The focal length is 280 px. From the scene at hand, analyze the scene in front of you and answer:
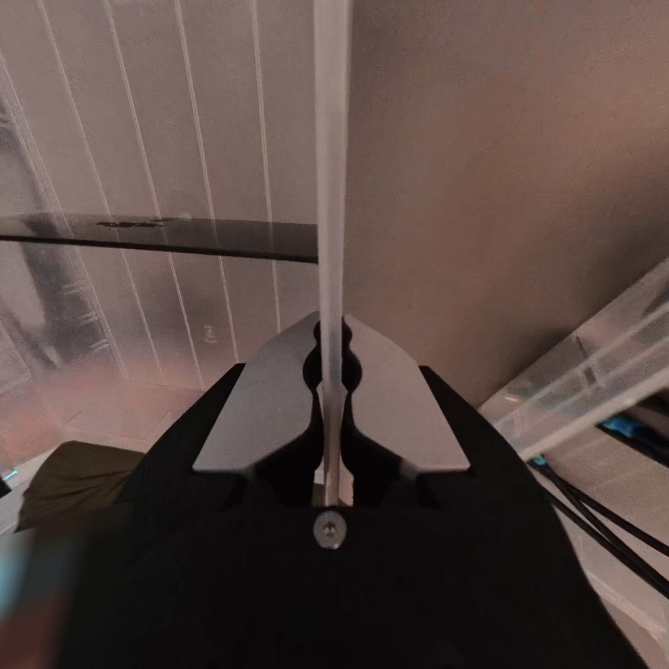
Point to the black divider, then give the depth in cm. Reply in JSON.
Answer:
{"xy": [181, 235], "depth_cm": 15.8}

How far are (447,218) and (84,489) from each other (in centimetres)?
53.7

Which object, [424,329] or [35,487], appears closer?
[424,329]

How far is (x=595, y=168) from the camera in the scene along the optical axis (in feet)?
0.517

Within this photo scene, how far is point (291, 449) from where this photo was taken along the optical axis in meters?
0.068

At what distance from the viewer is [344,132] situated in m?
0.064

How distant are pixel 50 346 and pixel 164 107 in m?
0.162

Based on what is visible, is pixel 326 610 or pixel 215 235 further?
pixel 215 235

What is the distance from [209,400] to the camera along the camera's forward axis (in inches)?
3.23

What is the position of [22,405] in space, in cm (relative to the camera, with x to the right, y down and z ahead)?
(-19.0, 4.3, 17.0)

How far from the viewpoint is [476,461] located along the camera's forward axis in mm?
65

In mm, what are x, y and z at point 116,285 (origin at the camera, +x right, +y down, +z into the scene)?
(-148, -33, 190)

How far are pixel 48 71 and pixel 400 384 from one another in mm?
227

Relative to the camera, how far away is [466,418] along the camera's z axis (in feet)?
0.249

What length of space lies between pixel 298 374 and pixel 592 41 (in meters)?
0.216

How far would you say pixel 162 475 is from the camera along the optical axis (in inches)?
2.46

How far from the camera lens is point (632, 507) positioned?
0.230 m
